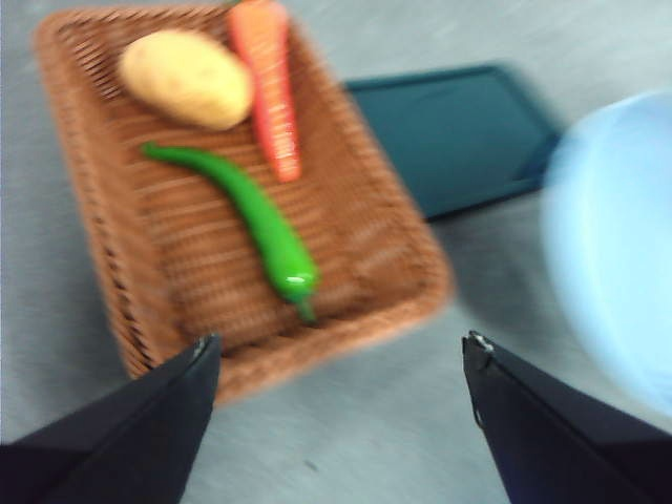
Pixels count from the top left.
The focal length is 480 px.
Measured from the camera, what are the coordinates of the carrot along x right, y down, z forward? Please use inches. -> -2.7, -7.1, 14.9
Give me the signed offset of the yellow-brown potato from the camera along each of the axes x right, y down, z forward, in inches. -> -4.7, -5.2, 13.6
The camera defines the axes x right, y down, z forward. What's the position of the green pepper relative to it in inches? -> -1.3, 0.5, 12.1
